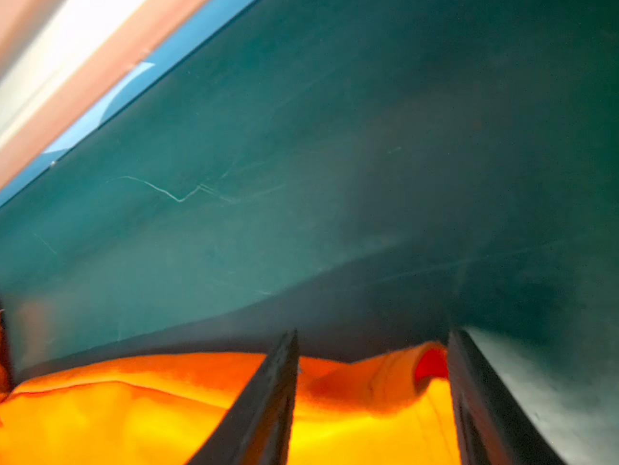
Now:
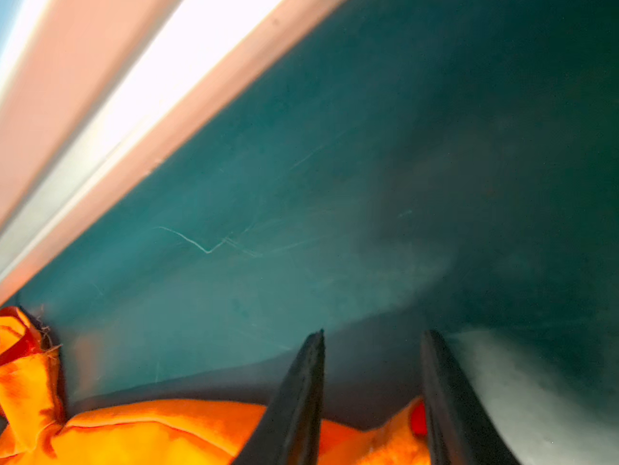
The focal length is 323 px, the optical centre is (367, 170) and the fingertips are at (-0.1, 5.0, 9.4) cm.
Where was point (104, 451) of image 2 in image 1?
[58, 415]
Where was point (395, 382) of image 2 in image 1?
[379, 316]
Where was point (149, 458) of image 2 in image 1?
[109, 418]
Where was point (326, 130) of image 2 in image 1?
[314, 68]
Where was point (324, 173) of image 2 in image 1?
[311, 113]
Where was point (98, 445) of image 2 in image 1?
[50, 410]
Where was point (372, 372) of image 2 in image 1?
[355, 310]
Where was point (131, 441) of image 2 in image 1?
[88, 403]
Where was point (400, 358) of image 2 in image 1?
[385, 293]
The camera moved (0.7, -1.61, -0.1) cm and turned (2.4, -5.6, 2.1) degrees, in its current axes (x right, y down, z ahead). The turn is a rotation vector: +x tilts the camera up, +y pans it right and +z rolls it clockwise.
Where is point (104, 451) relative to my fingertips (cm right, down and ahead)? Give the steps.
Same point in image 1: (58, 415)
Lens distortion: small, but non-square pixels can throw off triangulation
Depth by eye ≈ 20.7 cm
Right of the camera ≈ -16.9 cm
Down from the camera ≈ 16.9 cm
Offset = (right, down, depth) − fingertips = (-16.9, 16.9, 20.7) − (-0.1, 5.0, 9.4) = (-16.8, 11.9, 11.3) cm
Would closing now pinch that exact spot? no
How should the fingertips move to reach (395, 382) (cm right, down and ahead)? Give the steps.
Same point in image 1: (379, 316)
Lens distortion: small
With the camera's turn undone = (379, 316) rotated by (-2.4, 5.6, -2.1) degrees = (417, 333)
Parallax in y = 333 − 382 = -49 px
Pixels from centre = 333 − 170 = 163 px
Depth = (focal length × move down − pixels from centre × move ahead) ÷ parallax = (323 × (-1.61) − 163 × (-0.1)) ÷ (-49) = (-520.03 − (-16.3)) ÷ (-49) = -503.73 ÷ (-49) = 10.3 cm
Right of the camera ≈ 0.9 cm
Down from the camera ≈ 6.3 cm
Offset = (right, down, depth) − fingertips = (0.9, 6.3, 10.3) − (-0.1, 5.0, 9.4) = (1.0, 1.3, 0.9) cm
Would closing now pinch that exact spot? maybe
